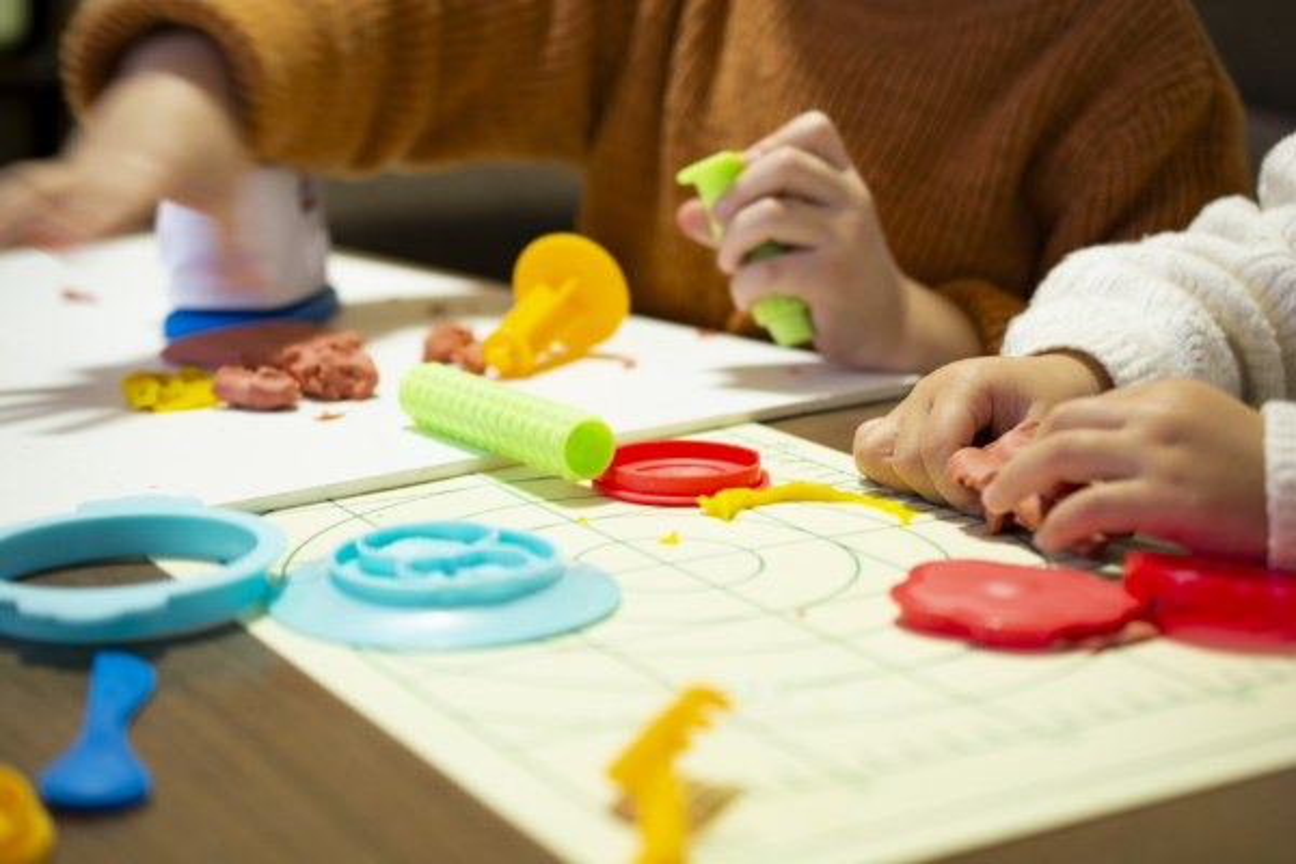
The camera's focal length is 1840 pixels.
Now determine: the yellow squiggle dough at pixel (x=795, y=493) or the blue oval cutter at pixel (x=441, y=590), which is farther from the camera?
The yellow squiggle dough, it's more distant.

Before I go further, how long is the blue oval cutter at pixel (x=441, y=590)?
Probably 10.8 cm.

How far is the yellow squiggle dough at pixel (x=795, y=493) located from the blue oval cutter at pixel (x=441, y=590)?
Estimated: 17.1 cm.

